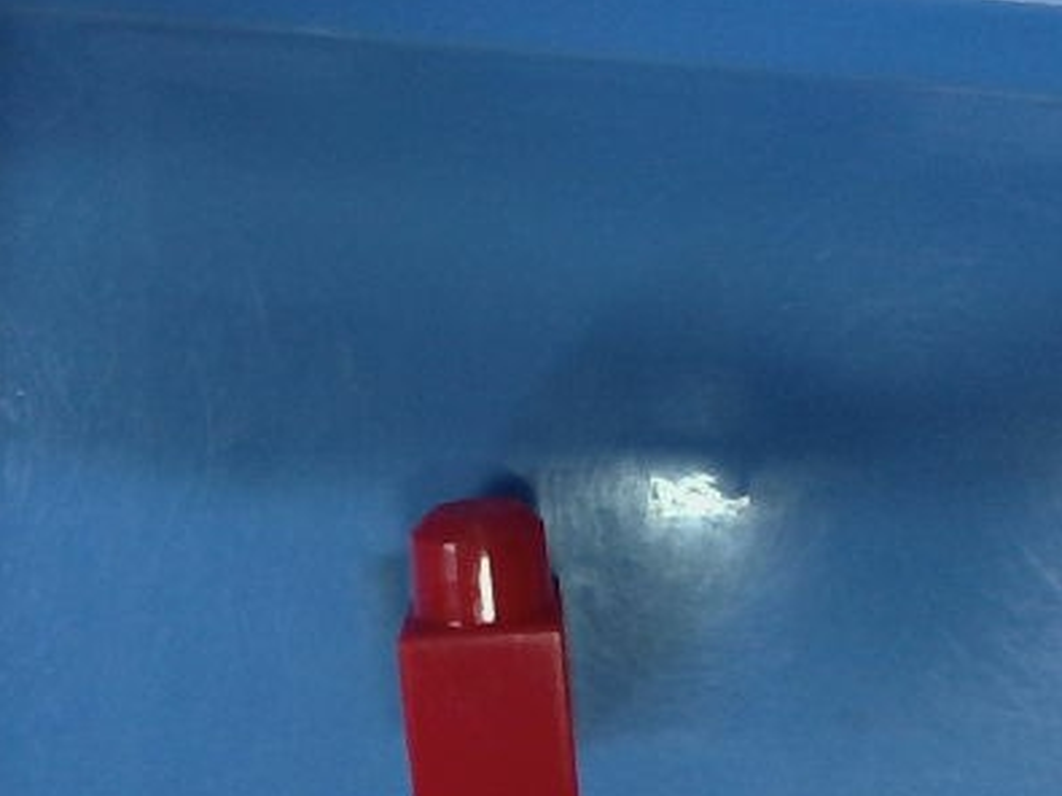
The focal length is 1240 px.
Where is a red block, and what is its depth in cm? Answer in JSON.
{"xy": [482, 641], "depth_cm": 22.2}
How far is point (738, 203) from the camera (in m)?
0.244
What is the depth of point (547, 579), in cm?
23.5
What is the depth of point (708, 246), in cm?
24.6
